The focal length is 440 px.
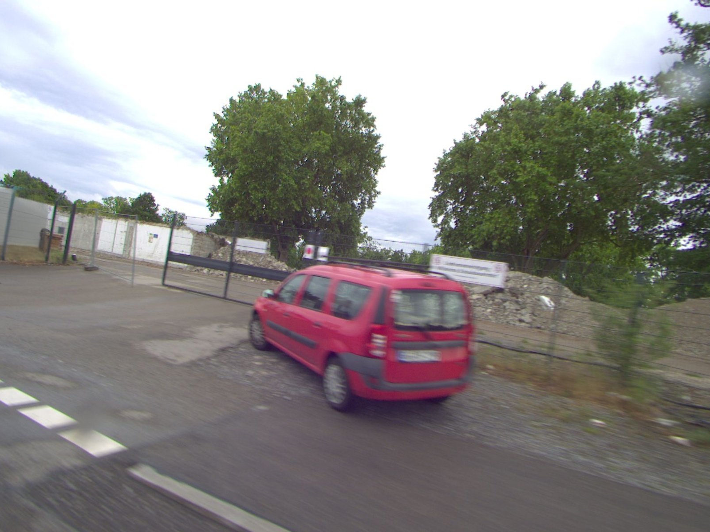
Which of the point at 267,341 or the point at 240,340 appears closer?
the point at 267,341

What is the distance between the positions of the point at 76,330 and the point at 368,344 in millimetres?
5661

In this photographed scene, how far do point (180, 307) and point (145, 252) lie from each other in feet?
70.2

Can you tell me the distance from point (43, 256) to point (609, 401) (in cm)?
1694

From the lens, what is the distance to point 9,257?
1466 cm

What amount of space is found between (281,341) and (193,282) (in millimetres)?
9112

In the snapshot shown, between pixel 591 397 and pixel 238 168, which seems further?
pixel 238 168

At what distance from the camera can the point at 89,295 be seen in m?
10.6

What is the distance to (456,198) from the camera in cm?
4263

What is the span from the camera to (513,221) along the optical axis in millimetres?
34998

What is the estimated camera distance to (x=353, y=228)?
54234mm

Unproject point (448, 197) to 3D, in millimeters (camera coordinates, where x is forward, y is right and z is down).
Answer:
(43068, 9037, -6387)

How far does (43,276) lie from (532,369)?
522 inches

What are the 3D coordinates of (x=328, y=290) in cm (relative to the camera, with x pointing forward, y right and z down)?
(642, -40, 35)

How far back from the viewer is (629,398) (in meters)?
6.62

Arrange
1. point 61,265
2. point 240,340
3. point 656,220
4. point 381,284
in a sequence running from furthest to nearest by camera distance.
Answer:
point 656,220
point 61,265
point 240,340
point 381,284

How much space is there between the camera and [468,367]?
17.0 ft

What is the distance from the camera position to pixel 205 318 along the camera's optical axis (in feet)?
31.0

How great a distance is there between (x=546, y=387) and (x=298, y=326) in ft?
13.4

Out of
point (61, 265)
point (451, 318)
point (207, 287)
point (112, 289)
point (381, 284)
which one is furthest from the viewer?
point (61, 265)

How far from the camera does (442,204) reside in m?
40.9

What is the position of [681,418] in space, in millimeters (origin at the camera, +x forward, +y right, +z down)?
(6317, 4638, 2088)

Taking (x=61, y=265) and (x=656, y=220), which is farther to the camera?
(x=656, y=220)
